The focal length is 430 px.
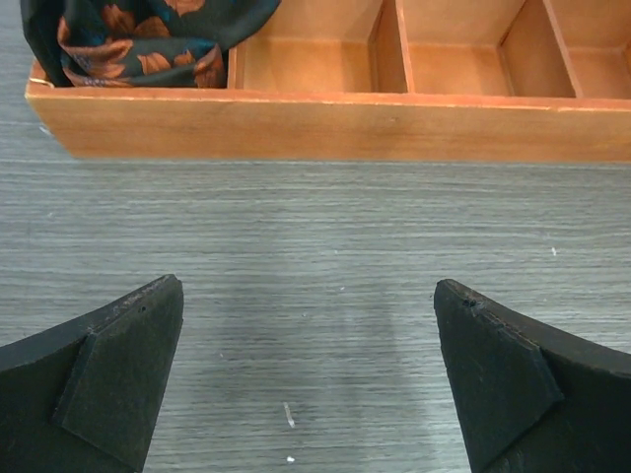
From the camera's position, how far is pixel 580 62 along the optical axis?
10.65 inches

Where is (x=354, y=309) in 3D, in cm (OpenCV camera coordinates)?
(1.9, 3.6, 20.7)

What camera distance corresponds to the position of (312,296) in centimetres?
20.9

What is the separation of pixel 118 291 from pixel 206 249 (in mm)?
45

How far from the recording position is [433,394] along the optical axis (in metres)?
0.194

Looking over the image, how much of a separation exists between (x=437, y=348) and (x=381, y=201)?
81mm

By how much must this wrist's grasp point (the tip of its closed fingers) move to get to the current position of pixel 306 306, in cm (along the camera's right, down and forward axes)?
(-0.2, 1.5, 5.7)

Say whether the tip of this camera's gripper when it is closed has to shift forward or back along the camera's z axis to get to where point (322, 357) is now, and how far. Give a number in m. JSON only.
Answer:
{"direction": "forward", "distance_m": 0.048}

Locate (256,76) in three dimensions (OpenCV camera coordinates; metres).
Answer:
(-0.034, -0.094, 0.249)

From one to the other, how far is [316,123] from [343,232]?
0.057m

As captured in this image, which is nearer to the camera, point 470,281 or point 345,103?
point 345,103

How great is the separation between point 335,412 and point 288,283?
63 mm

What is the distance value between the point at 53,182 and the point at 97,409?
0.568ft

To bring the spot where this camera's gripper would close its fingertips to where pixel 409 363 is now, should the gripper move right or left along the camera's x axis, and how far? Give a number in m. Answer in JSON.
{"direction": "right", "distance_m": 0.047}

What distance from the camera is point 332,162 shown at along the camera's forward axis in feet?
0.781

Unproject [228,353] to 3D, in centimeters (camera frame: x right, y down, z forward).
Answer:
(-4.0, 5.4, 19.5)

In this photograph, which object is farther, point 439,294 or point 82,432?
point 439,294

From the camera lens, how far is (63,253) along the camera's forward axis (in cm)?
20.8

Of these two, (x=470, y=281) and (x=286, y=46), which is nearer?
(x=470, y=281)

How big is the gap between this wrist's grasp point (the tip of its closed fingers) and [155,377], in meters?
0.056

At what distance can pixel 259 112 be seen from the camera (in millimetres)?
197

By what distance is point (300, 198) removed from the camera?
0.229 metres

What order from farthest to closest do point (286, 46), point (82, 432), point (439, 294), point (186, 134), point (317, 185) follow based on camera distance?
point (286, 46) > point (317, 185) > point (186, 134) > point (439, 294) > point (82, 432)

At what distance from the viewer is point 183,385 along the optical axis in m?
0.188

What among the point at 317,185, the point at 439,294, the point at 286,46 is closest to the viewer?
the point at 439,294

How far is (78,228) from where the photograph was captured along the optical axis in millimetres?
213

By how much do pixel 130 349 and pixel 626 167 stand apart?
0.930ft
